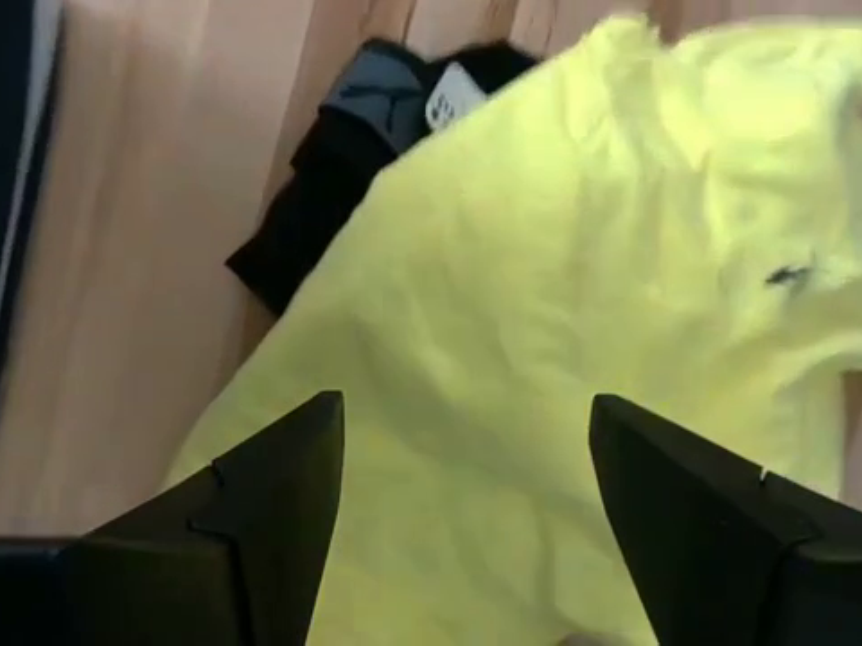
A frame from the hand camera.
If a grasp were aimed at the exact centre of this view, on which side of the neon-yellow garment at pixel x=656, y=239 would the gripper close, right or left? Left.
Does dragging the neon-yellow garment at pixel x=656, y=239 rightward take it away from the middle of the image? Yes.
